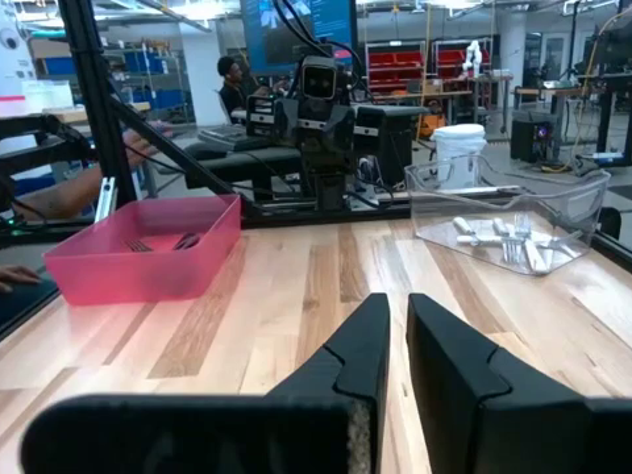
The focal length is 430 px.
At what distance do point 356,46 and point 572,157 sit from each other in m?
3.873

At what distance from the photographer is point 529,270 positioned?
0.518m

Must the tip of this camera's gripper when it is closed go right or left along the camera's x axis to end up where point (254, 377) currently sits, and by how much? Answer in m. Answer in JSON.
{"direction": "left", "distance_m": 0.074}

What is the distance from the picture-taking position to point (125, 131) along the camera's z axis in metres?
0.770

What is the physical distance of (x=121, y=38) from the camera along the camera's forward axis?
431.2 centimetres

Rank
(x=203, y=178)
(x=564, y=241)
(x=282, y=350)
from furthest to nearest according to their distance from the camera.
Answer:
1. (x=203, y=178)
2. (x=564, y=241)
3. (x=282, y=350)

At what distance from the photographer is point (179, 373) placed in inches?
15.68

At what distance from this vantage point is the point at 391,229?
0.703 meters

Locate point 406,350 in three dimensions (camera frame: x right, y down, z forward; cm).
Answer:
(8.5, 10.6, 39.2)

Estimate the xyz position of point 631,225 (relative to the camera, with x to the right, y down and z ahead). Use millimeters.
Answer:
(2118, -76, 2653)

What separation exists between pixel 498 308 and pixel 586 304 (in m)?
0.097

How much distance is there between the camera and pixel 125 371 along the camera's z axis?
41.0cm

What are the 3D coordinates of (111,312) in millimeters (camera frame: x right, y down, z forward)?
(-238, 89, 523)

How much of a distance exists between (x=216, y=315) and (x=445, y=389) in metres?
0.444

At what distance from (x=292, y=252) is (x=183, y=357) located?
0.858ft

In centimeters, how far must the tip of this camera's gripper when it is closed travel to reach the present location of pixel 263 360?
31.9

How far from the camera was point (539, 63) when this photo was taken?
4279mm

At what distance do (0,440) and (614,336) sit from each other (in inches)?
20.70

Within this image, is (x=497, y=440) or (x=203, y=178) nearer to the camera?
(x=497, y=440)

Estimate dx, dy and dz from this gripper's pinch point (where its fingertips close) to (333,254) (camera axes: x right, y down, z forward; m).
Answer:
(0.007, 0.007, 0.521)

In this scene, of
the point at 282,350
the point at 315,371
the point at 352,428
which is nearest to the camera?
the point at 352,428

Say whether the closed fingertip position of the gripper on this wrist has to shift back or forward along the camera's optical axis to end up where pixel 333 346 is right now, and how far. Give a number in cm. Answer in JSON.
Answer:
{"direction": "back", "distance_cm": 3.3}

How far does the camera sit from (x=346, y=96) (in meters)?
0.590

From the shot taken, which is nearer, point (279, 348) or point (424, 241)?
point (279, 348)

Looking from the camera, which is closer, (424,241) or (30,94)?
(424,241)

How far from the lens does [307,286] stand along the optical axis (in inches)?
21.25

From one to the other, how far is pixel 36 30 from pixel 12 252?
3695 millimetres
